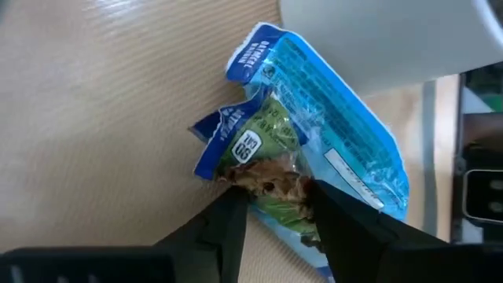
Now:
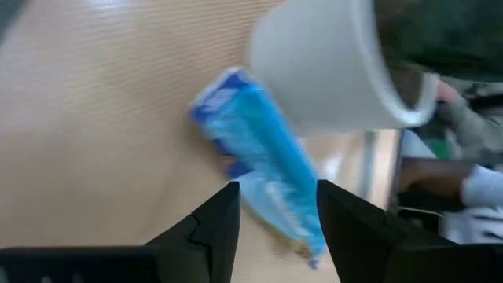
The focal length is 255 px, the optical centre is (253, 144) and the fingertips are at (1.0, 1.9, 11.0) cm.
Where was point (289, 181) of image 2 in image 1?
[353, 144]
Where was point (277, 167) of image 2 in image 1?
[334, 129]
